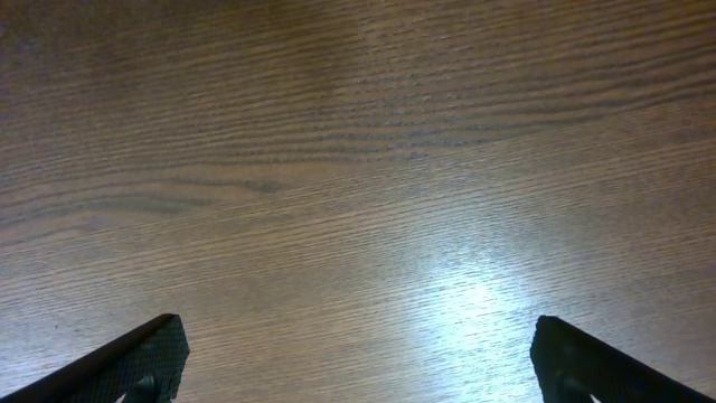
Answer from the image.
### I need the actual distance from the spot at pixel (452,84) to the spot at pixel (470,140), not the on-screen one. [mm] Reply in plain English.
A straight line from the spot at pixel (452,84) to the spot at pixel (470,140) would be 29 millimetres long.

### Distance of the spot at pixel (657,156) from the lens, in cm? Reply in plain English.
The distance between the lens and the spot at pixel (657,156) is 19.1 centimetres.

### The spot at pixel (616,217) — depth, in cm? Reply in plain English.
Seen from the camera, the spot at pixel (616,217) lies at a depth of 19.9 centimetres.

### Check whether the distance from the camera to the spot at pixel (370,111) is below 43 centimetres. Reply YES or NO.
YES

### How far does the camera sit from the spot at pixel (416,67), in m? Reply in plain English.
Seen from the camera, the spot at pixel (416,67) lies at a depth of 0.173 metres.

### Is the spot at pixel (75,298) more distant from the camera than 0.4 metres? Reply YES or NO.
NO

